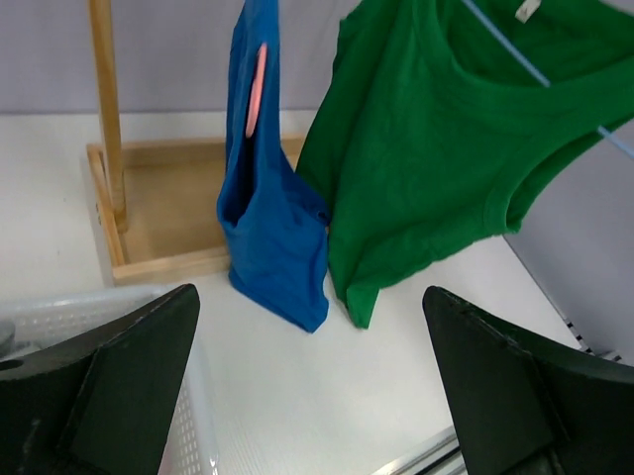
Please identify which of the point at 424,436 and the point at 116,275 is nearest the camera.
The point at 116,275 is closer to the camera.

Is the point at 17,181 or the point at 577,459 the nearer one?
It's the point at 577,459.

How far away does the point at 85,23 sit from the point where this was shot?
That's 558 millimetres.

